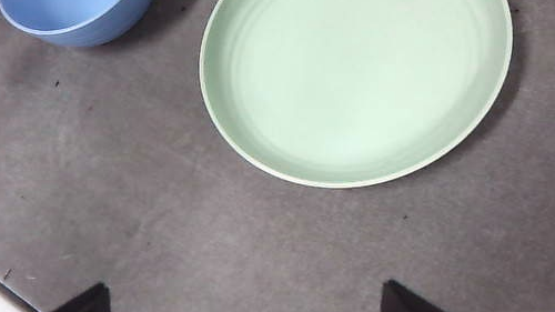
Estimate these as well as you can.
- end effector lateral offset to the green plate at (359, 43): Right: 8.0cm.
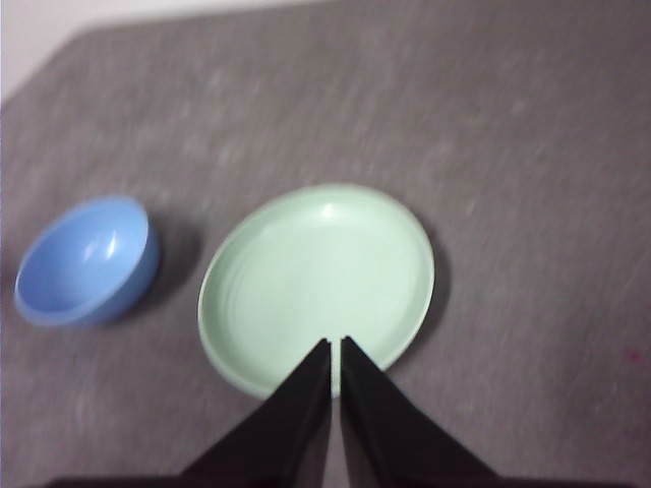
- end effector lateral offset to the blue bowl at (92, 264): Left: 25.1cm.
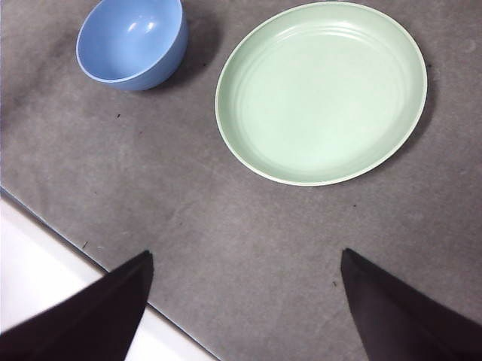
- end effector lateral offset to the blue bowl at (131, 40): Left: 14.9cm.
